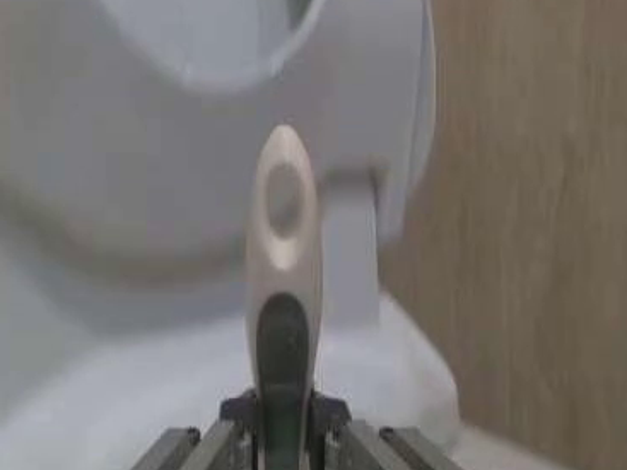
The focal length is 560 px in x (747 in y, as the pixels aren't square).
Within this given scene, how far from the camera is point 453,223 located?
77.6 cm

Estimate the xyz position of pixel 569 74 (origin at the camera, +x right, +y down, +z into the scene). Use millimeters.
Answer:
(293, -140, 676)

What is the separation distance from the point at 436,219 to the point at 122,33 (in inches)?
23.40

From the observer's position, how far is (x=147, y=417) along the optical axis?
0.940 ft

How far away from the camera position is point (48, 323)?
0.269 m

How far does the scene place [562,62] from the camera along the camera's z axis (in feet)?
2.235

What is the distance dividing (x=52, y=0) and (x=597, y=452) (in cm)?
66.2

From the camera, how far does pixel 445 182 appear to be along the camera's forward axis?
784 millimetres

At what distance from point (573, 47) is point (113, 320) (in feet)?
1.927

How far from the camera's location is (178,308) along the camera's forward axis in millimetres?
329

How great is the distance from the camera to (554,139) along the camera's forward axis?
688mm

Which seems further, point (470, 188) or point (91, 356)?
point (470, 188)

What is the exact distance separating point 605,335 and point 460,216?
8.02 inches

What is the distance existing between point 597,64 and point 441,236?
0.244 m

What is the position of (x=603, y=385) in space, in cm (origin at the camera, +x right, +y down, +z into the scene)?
(32.2, 12.7, 65.4)

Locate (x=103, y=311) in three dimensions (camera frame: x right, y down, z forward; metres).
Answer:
(-0.116, 0.031, 0.294)

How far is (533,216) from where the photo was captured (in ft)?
2.317

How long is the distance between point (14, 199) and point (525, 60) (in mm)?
626

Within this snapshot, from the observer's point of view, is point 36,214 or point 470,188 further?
point 470,188

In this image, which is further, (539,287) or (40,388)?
(539,287)

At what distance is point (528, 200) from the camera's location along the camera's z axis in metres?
0.711
